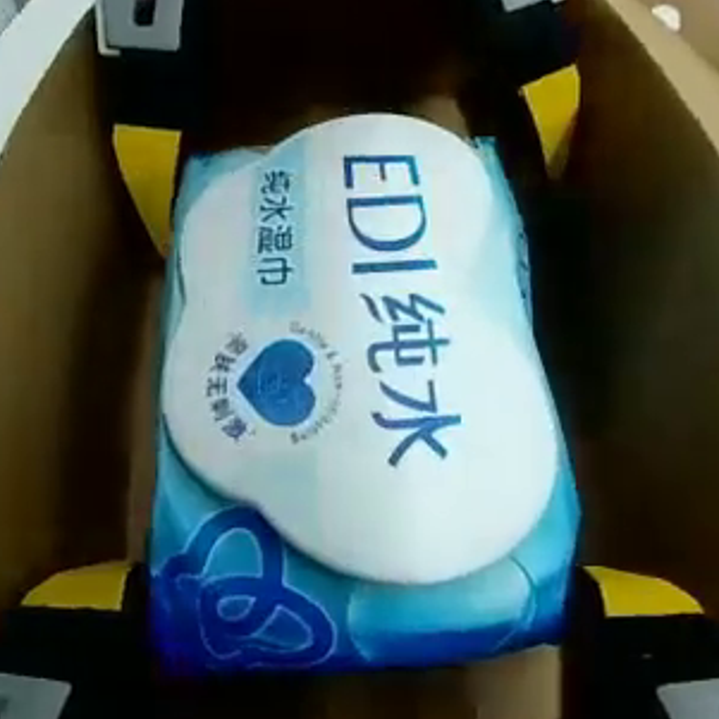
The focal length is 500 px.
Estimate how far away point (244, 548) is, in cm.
8.3
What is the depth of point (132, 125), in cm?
12.0
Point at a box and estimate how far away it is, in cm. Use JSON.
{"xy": [698, 323], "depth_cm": 9.2}
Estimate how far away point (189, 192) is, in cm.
12.1
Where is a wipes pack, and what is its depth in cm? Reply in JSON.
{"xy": [369, 502], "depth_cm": 8.1}
